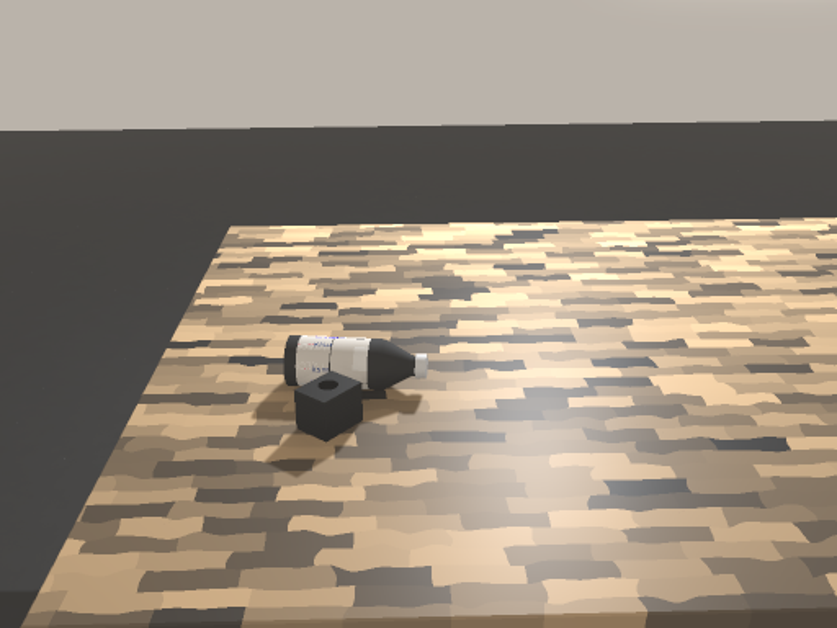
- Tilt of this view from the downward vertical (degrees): 66
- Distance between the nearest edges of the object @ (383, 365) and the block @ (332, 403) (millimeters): 25
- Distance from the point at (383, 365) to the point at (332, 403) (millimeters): 105
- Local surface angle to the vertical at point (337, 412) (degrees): 0
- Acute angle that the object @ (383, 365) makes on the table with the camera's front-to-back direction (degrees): 83
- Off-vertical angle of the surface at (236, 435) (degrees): 90
